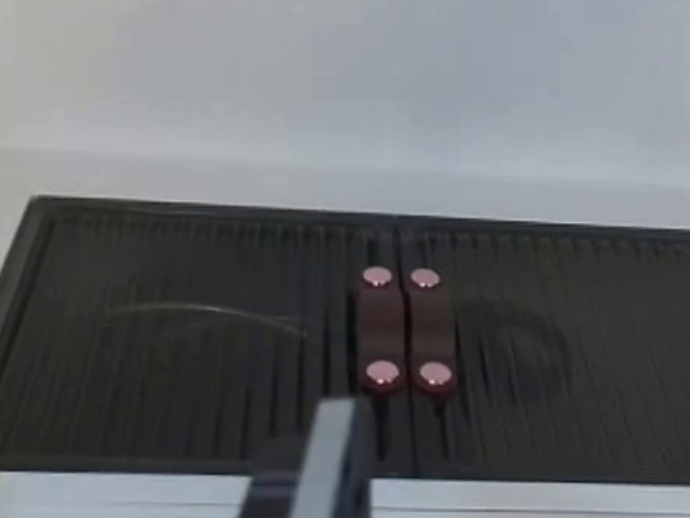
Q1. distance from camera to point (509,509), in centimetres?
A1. Approximately 45.0 centimetres.

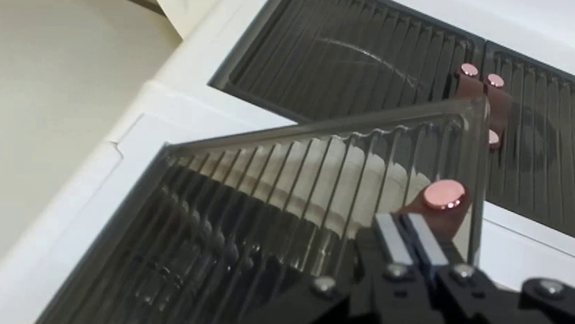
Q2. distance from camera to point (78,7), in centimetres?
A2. Approximately 84.1 centimetres.

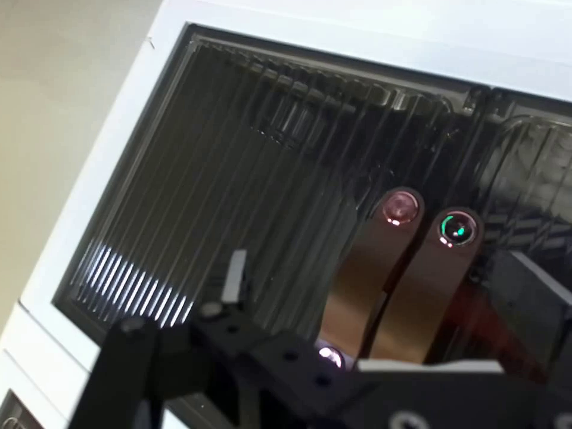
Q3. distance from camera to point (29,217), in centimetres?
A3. Approximately 33.9 centimetres.

